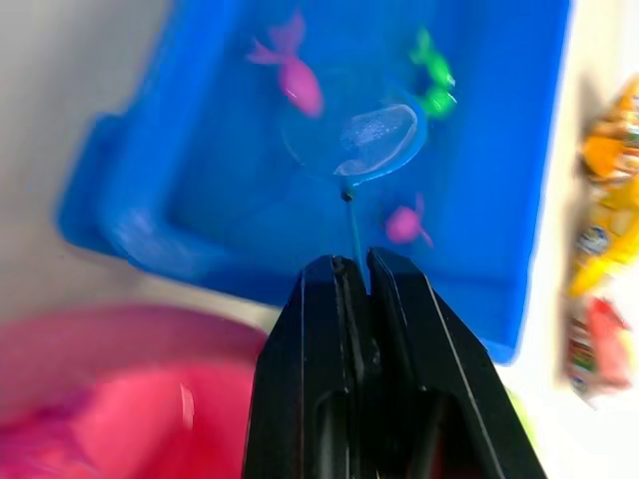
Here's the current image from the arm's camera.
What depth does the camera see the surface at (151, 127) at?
roughly 0.090 metres

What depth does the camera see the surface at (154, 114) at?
roughly 0.091 metres

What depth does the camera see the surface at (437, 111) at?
roughly 0.223 metres

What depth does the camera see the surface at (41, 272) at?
roughly 0.123 metres

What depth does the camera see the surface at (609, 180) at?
roughly 0.387 metres

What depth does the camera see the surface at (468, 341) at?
roughly 0.063 metres

